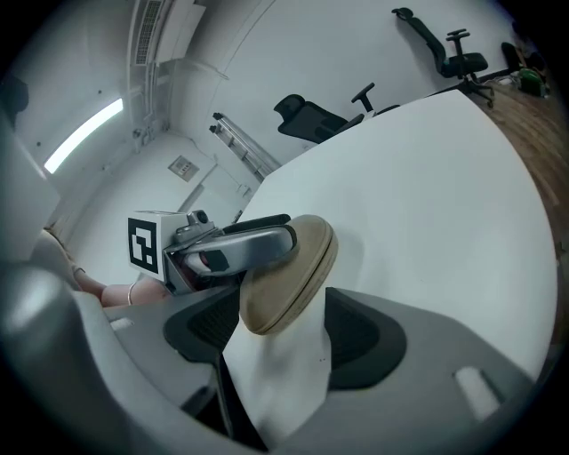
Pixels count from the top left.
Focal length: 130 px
Between pixel 180,184 and pixel 375,183, the one lying at greater depth is pixel 180,184.
The distance between the lens and pixel 184,142 is 2339 mm.
The range from the camera to pixel 404,201 is 119 mm.
The straight-line distance between pixel 243,178 and pixel 404,201 is 3204 mm.
Measured from the camera, the farther of pixel 324,150 and pixel 346,162 is pixel 324,150.
Measured point to point, pixel 375,183 and pixel 346,162 are 104 mm apart.
In the real scene, pixel 184,142 and pixel 324,150 are separated by 3414 mm, point to point.
